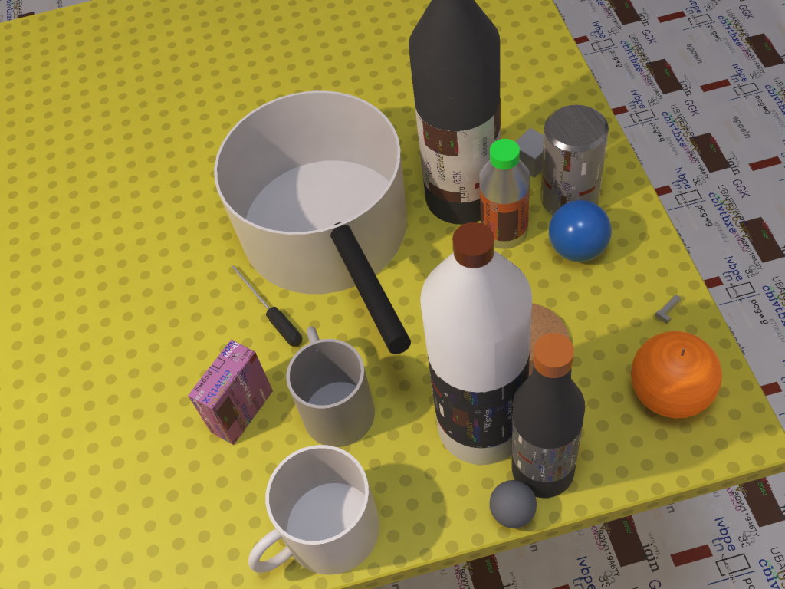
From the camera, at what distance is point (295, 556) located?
2.796 feet

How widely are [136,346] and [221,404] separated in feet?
0.609

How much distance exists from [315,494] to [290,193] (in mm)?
380

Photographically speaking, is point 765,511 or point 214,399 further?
point 765,511

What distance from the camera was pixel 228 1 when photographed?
1.325 m

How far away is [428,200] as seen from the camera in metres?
1.071

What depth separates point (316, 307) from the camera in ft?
3.374

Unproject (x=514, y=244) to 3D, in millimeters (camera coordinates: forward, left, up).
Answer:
(1040, -135, 56)

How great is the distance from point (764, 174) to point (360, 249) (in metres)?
1.389

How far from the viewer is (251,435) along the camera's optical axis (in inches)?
37.44

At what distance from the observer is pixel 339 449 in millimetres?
837

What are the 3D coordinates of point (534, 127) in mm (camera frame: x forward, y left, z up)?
(1139, -173, 203)

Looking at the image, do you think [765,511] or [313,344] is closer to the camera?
[313,344]

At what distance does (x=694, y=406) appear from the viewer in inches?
34.20

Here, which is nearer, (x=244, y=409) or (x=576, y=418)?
(x=576, y=418)

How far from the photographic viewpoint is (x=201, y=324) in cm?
103.1

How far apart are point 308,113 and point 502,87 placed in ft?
0.868

